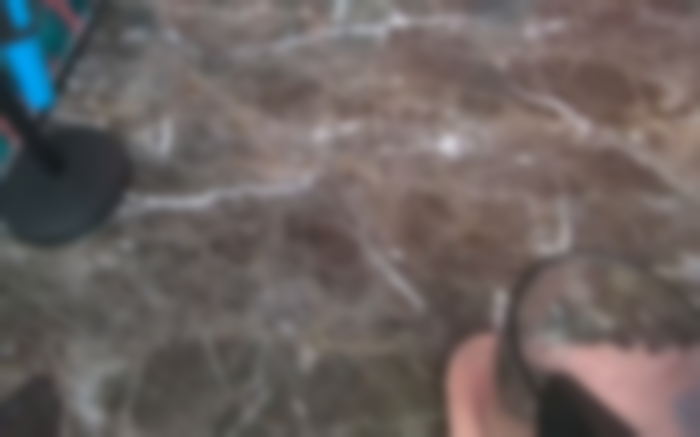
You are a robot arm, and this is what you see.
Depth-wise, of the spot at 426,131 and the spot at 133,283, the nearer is the spot at 133,283.
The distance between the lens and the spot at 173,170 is 0.451 m.
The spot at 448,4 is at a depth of 0.553 m.
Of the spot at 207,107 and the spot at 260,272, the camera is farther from the spot at 207,107.
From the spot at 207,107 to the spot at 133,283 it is 0.174 m.
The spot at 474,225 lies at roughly 0.429 m from the camera.
